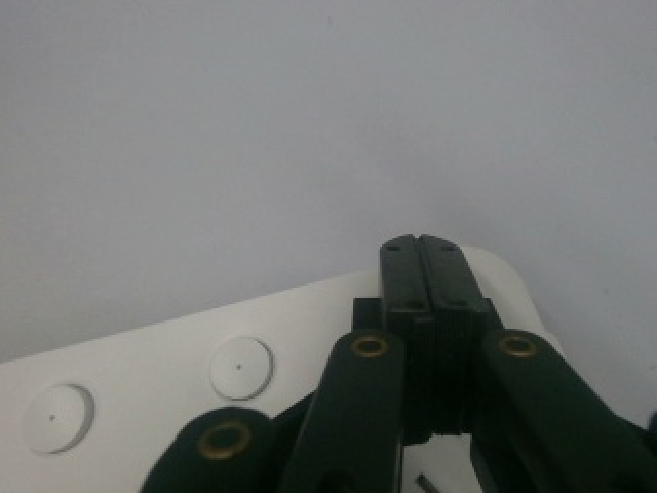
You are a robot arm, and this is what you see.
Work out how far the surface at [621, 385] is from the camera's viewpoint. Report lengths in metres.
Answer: Roughly 0.128 m.
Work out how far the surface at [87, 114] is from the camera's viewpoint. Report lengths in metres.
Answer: Roughly 0.183 m.
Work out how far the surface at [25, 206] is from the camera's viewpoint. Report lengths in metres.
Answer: Roughly 0.168 m.
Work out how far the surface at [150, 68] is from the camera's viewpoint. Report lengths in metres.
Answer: Roughly 0.190 m.
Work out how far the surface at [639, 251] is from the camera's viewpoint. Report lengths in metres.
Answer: Roughly 0.144 m.
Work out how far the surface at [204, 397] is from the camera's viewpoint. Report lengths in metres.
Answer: Roughly 0.107 m.
